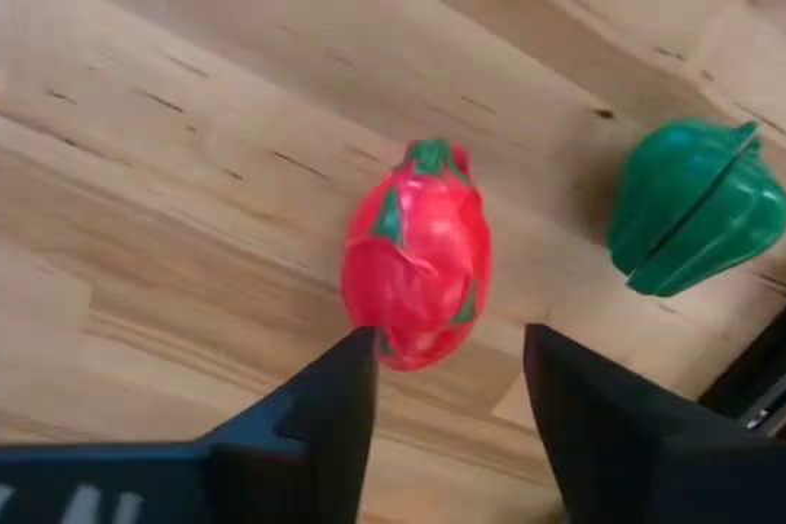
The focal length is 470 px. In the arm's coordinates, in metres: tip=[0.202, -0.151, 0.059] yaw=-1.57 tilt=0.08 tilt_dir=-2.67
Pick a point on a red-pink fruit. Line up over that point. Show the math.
Red-pink fruit: at (418, 274)
Going straight down, the gripper lands at: (450, 309)
Gap right in the image ≈ -0.008 m
Gap up in the image ≈ 0.009 m
Image right, in the arm's axes = (cos(yaw), sin(yaw)) = (cos(-1.57), sin(-1.57)) = (0.001, -1.000)
Image up, in the arm's axes = (-sin(yaw), cos(yaw)) = (1.000, 0.001)
Move = gap right × image right + gap up × image up = -0.008 × (0.001, -1.000) + 0.009 × (1.000, 0.001) = (0.009, 0.008) m
Goal = tip + move = (0.202, -0.151) + (0.009, 0.008) = (0.211, -0.143) m
Length of the move = √(0.009² + 0.008²) = 0.012 m
Lined up before the move (within 0.02 m)? 0.012 < 0.02, so yes
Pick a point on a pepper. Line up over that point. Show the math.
Pepper: at (696, 214)
Going straight down, the gripper lands at: (450, 309)
Gap right in the image ≈ 0.073 m
Gap up in the image ≈ 0.019 m
Image right, in the arm's axes = (cos(yaw), sin(yaw)) = (cos(-1.57), sin(-1.57)) = (0.001, -1.000)
Image up, in the arm's axes = (-sin(yaw), cos(yaw)) = (1.000, 0.001)
Move = gap right × image right + gap up × image up = 0.073 × (0.001, -1.000) + 0.019 × (1.000, 0.001) = (0.019, -0.073) m
Goal = tip + move = (0.202, -0.151) + (0.019, -0.073) = (0.221, -0.224) m
Length of the move = √(0.019² + (-0.073)²) = 0.075 m
Lined up before the move (within 0.02 m)? 0.075 ≥ 0.02, so no
